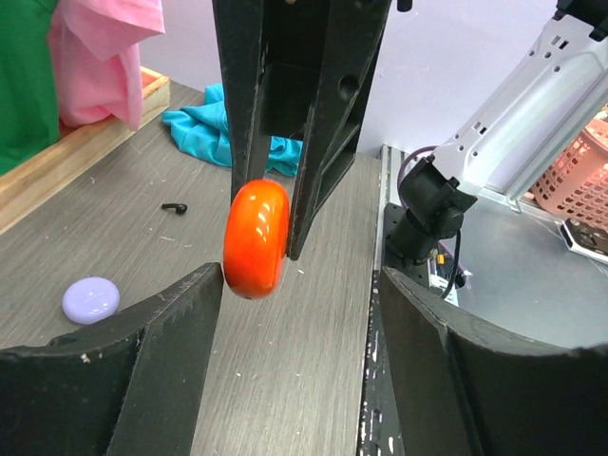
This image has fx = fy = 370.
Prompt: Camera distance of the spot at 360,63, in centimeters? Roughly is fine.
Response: 15

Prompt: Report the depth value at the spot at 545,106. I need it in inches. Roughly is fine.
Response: 15

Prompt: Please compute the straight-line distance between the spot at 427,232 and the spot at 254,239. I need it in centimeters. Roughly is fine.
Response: 41

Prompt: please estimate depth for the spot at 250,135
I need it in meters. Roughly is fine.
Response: 0.16

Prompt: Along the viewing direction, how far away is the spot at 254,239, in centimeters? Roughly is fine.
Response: 13

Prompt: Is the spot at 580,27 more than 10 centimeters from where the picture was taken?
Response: Yes.

